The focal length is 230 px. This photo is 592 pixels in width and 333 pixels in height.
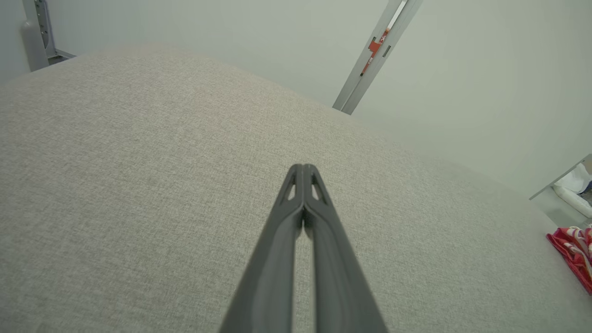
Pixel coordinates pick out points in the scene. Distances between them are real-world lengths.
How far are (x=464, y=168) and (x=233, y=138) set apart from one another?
532 mm

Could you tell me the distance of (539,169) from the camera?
879 mm

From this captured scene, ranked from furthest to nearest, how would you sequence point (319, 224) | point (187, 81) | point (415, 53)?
point (415, 53), point (187, 81), point (319, 224)

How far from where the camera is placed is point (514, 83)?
2.269 ft

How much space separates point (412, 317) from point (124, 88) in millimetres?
385

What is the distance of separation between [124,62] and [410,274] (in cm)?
44.3

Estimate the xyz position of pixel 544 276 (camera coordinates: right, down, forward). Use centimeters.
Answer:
(36.9, 17.4, 31.3)

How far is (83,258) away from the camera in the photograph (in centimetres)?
13.8

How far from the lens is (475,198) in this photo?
403mm

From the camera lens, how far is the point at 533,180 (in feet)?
3.003

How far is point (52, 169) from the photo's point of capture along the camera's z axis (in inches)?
6.45

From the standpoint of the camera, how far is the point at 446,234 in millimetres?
283

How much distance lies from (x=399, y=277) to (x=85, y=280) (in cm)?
24.7

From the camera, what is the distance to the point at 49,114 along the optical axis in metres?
0.198

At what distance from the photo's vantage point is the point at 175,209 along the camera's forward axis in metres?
0.180

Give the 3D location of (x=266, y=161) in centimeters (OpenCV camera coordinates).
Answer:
(-3.3, 0.2, 25.4)

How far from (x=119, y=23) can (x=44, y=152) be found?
73.6 centimetres

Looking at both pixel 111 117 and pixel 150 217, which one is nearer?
pixel 150 217

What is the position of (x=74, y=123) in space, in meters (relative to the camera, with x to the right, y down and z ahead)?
(-0.205, -0.034, 0.201)

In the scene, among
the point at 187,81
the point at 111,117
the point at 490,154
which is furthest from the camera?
the point at 490,154

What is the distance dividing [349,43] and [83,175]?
2.280ft

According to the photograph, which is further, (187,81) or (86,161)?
(187,81)
